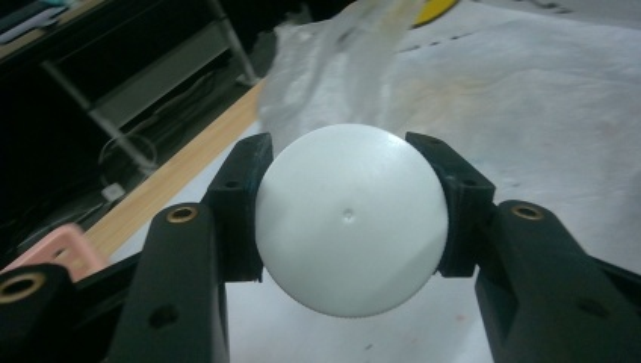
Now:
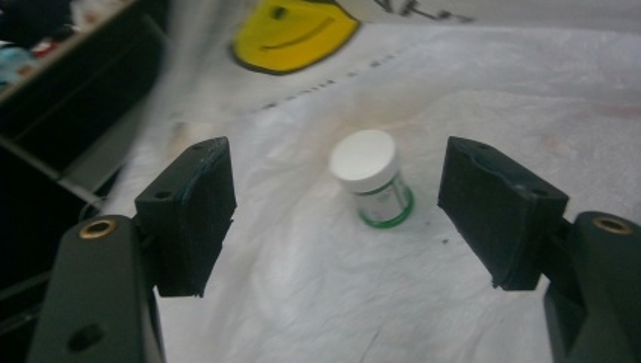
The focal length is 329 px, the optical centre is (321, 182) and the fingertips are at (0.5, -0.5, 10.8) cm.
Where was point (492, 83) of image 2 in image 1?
[556, 67]
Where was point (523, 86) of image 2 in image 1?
[582, 71]
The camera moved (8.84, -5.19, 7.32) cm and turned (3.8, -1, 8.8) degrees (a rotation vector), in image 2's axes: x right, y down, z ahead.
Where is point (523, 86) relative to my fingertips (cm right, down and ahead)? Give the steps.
Same point in image 1: (582, 71)
Lens distortion: small
With the camera's turn undone = (582, 71) rotated by (-3.8, 1, -8.8) degrees = (567, 55)
Shift in x = 567 - 523 = 44 px
Pixels from centre = 567 - 321 = 246 px
Depth = (focal length * move right - pixels from centre * move ahead) / shift = (329 * 8.84 - 246 * 7.32) / 44 = (2908.36 - 1800.72) / 44 = 1107.64 / 44 = 25.2 cm
Right of the camera: about 15.7 cm
Down from the camera: about -7.4 cm
From the fingertips = (right, down, depth) - fingertips = (15.7, -7.4, 25.2) - (0.5, -0.5, 10.8) = (15.2, -6.9, 14.4) cm
Is that point where the fingertips would close? no
